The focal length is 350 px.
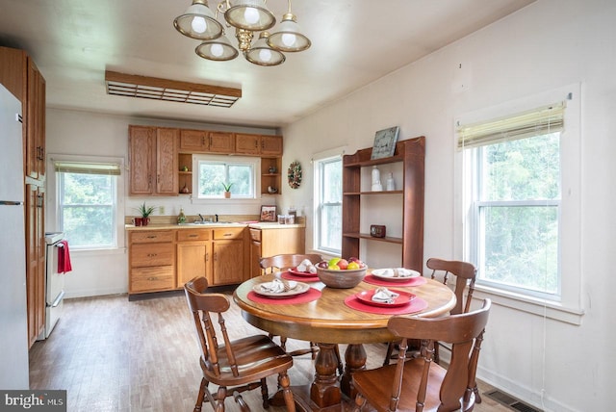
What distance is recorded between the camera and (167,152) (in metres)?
5.05

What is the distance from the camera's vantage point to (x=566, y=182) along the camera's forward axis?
6.68 ft

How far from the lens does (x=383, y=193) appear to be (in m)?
3.24

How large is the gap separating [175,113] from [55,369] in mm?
3431

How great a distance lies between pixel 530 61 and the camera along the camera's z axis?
2217 mm

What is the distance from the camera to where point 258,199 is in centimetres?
595

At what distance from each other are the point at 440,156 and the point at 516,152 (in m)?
0.59

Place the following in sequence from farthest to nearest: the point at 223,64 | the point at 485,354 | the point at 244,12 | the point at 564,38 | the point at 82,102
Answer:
the point at 82,102
the point at 223,64
the point at 485,354
the point at 564,38
the point at 244,12

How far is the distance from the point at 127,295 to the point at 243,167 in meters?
2.58

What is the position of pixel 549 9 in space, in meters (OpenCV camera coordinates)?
(1.47, -1.20, 2.12)

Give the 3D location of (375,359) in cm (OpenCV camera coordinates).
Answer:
(57, 129, 292)

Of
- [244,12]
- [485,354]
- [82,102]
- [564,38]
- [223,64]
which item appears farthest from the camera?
[82,102]

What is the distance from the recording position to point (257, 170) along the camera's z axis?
232 inches

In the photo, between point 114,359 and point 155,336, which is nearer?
point 114,359

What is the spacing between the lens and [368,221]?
379 centimetres

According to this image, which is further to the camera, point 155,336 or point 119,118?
point 119,118

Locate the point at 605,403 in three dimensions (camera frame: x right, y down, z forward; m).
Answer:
(1.60, 1.06, 1.86)

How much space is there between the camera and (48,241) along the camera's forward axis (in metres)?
3.31

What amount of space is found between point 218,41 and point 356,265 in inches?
57.2

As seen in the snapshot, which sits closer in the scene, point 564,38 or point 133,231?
point 564,38

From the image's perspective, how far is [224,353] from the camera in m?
1.92

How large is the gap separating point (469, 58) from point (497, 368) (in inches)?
89.0

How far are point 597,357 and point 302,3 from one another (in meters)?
2.67
